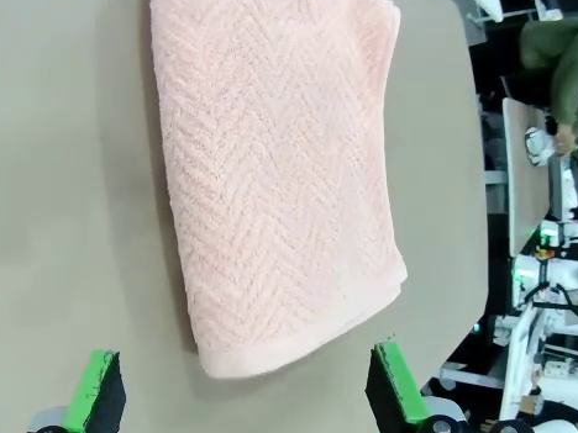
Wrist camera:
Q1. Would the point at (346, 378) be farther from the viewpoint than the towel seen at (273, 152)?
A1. Yes

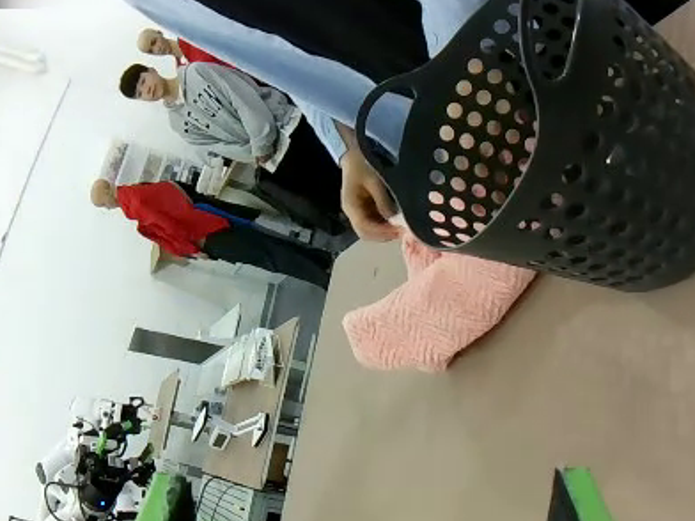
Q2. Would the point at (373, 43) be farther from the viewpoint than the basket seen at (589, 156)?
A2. Yes

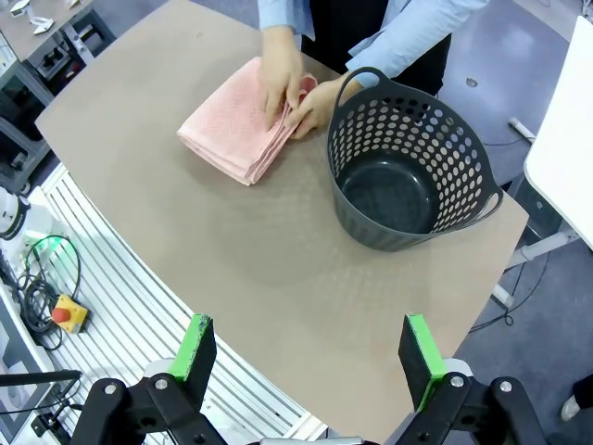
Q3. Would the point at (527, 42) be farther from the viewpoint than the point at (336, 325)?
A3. Yes

